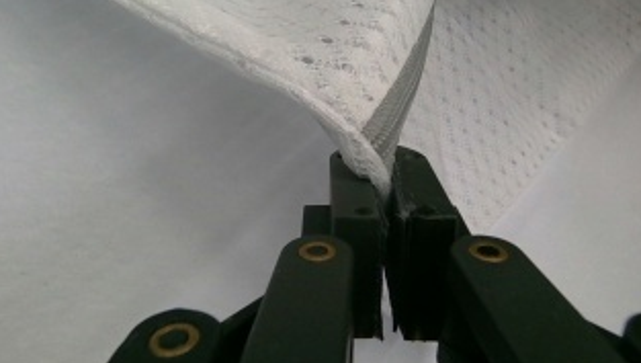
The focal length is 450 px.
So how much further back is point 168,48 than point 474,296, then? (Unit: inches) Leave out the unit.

2.8

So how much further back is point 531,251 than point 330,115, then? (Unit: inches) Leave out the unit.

2.8

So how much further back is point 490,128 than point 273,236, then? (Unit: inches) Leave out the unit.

1.8

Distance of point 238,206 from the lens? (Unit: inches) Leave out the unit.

5.1

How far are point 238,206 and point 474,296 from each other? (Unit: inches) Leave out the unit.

3.2

